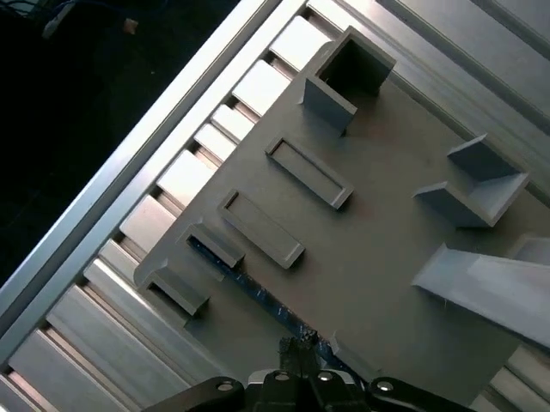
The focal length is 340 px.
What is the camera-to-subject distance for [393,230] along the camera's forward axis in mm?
215

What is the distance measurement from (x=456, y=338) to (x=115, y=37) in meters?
1.239

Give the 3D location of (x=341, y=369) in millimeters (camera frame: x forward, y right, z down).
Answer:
(193, 38, 90)

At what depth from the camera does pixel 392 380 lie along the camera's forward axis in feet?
0.358

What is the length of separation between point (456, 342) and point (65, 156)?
1175 millimetres

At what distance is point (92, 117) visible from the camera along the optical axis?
106.6 centimetres

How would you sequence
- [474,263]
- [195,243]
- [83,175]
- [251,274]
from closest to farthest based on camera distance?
1. [474,263]
2. [195,243]
3. [251,274]
4. [83,175]

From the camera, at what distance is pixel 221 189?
220 mm

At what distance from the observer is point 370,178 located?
0.216m

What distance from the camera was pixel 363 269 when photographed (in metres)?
0.215

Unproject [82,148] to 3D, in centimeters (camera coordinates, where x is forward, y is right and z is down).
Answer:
(106.2, -60.3, -19.7)

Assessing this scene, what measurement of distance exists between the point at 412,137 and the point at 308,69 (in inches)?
3.15

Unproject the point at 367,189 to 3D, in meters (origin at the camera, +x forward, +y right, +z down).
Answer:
(0.216, 0.059, -0.014)

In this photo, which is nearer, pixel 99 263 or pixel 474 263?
pixel 474 263

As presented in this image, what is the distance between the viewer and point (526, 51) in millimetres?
222

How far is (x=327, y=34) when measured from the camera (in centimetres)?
23.0

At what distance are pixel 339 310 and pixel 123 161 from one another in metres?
0.172

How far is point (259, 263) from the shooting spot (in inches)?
8.57

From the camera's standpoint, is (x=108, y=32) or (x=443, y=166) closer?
(x=443, y=166)

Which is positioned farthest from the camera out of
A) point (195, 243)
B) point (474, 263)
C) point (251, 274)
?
point (251, 274)

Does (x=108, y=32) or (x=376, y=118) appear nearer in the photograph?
(x=376, y=118)
